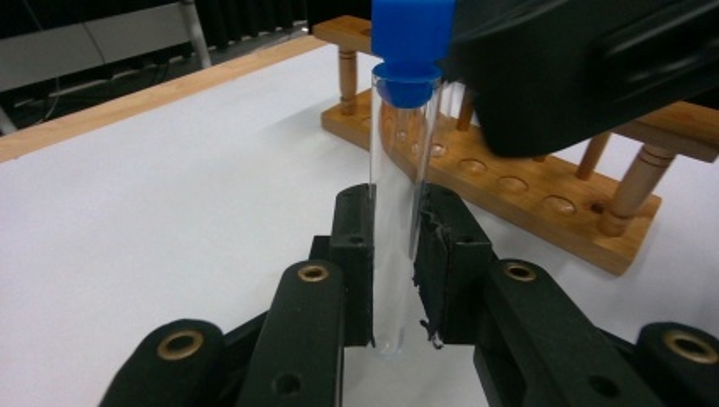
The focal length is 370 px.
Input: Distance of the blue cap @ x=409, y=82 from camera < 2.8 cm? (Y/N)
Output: N
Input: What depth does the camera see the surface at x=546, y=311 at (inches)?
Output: 2.4 in
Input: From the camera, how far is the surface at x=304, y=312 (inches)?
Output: 2.4 in
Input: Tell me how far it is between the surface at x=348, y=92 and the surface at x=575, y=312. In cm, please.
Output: 26.4 cm
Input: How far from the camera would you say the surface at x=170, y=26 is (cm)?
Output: 150.2 cm
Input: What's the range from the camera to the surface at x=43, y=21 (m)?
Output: 1.418 m
